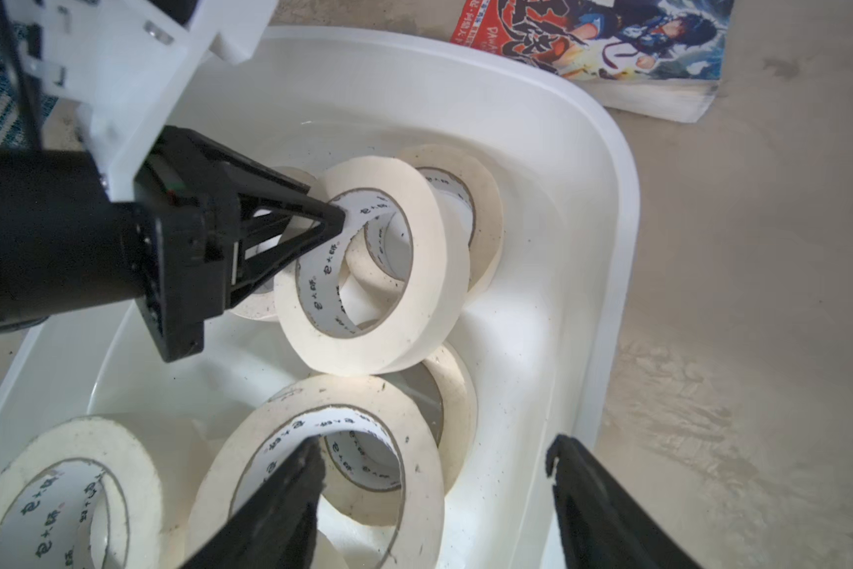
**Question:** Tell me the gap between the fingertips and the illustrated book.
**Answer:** 31.3 cm

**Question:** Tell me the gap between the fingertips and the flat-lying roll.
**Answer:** 10.2 cm

